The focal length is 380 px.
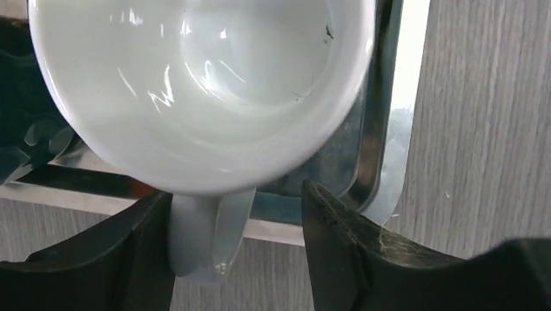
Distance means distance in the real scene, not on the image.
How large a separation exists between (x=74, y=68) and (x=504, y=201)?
0.178 meters

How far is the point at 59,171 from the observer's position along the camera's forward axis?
207 mm

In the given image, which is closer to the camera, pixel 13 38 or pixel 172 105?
pixel 172 105

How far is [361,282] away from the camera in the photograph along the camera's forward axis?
0.236ft

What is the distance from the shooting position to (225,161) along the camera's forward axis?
0.316ft

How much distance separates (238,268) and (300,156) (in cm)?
13.2

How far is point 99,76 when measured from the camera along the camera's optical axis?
0.098m

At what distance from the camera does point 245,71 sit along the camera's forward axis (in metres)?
0.134

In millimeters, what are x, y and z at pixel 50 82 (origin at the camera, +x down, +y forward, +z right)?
(-18, 86, -54)

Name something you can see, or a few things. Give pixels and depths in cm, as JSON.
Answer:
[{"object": "tray", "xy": [393, 104], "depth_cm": 16.2}, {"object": "white cup", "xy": [202, 52], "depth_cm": 13.0}]

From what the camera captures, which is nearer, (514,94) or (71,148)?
(514,94)

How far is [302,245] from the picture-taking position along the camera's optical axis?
0.184m

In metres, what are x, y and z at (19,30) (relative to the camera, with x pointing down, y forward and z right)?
(-0.059, 0.165, -0.121)

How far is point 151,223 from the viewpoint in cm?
9.7

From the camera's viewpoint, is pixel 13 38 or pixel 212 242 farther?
pixel 13 38

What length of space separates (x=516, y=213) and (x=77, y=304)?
181 mm

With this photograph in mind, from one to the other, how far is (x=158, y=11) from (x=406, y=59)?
100 millimetres

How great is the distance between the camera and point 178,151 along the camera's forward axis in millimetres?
101
